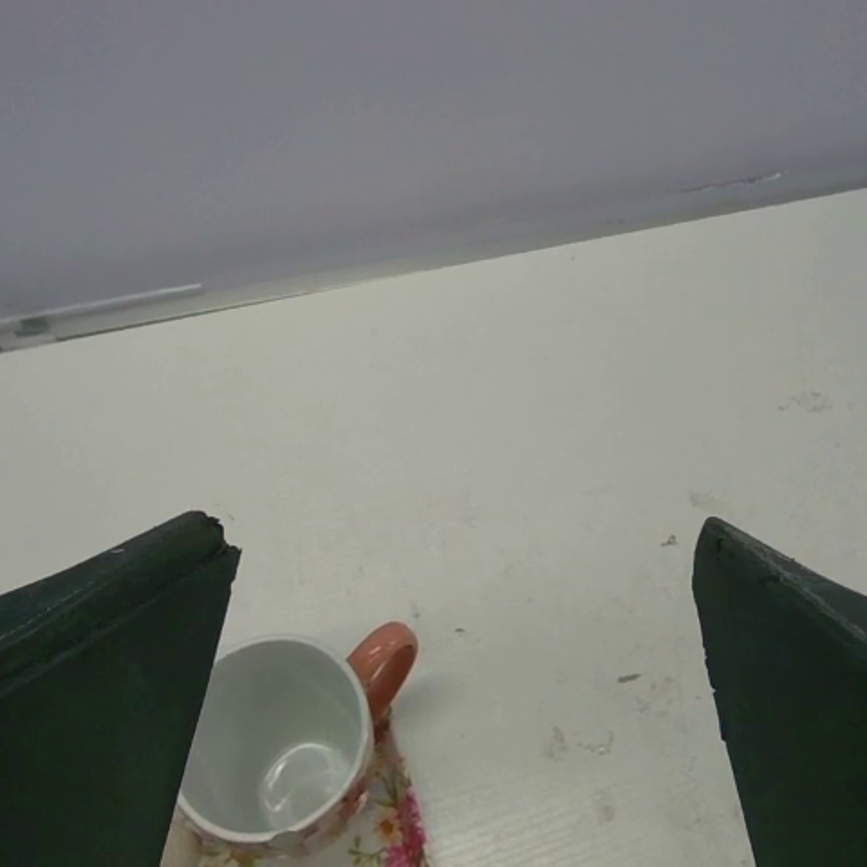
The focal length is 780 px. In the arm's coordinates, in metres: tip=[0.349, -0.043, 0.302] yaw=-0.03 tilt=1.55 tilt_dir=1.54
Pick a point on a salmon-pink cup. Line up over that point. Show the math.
Salmon-pink cup: pixel (297, 703)
Where the gripper would land: (466, 847)
Error right in the image ~ -0.080 m
Error up in the image ~ 0.049 m
Image right, in the arm's axes = (cos(yaw), sin(yaw)) = (cos(-0.03), sin(-0.03)) = (1.000, -0.030)
Image up, in the arm's axes = (-sin(yaw), cos(yaw)) = (0.030, 1.000)
Move = error right * image right + error up * image up = -0.080 * (1.000, -0.030) + 0.049 * (0.030, 1.000) = (-0.079, 0.051) m
New position = tip + move = (0.349, -0.043) + (-0.079, 0.051) = (0.270, 0.008) m
Length of the move = sqrt((-0.079)**2 + 0.051**2) = 0.094 m
Lined up before the move (within 0.02 m)? 0.094 >= 0.02, so no
